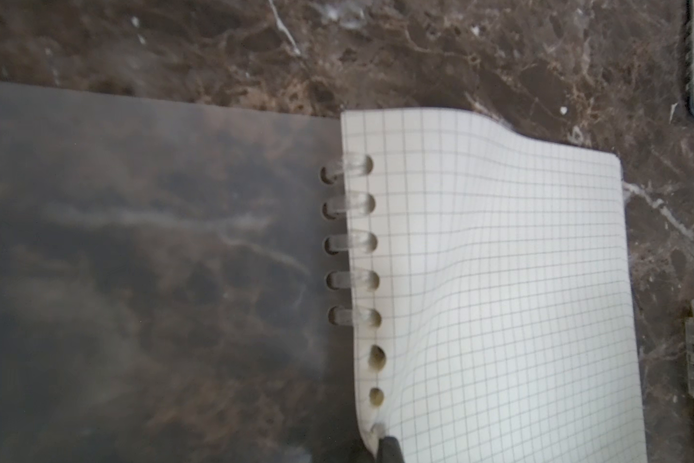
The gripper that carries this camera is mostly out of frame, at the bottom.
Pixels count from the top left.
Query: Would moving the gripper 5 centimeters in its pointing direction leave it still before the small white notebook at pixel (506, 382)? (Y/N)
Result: N
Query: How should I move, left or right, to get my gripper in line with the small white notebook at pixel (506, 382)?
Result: right
